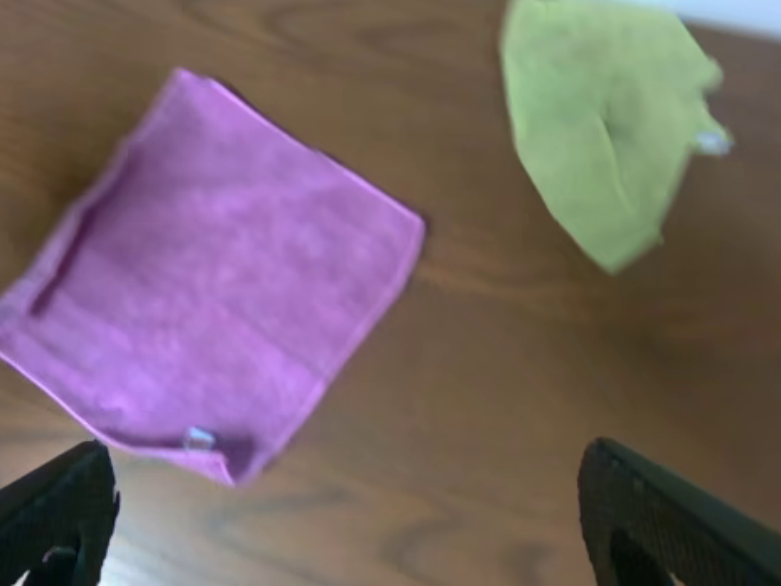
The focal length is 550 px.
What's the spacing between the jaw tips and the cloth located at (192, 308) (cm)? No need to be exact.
Around 39 centimetres, I'd say.

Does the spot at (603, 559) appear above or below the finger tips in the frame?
In the frame, the spot at (603, 559) is below the finger tips.

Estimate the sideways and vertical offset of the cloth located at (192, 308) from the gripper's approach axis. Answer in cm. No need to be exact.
You'd move 13 centimetres to the left and 14 centimetres down.

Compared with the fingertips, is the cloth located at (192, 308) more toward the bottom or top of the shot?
The cloth located at (192, 308) is closer to the top edge than the fingertips.

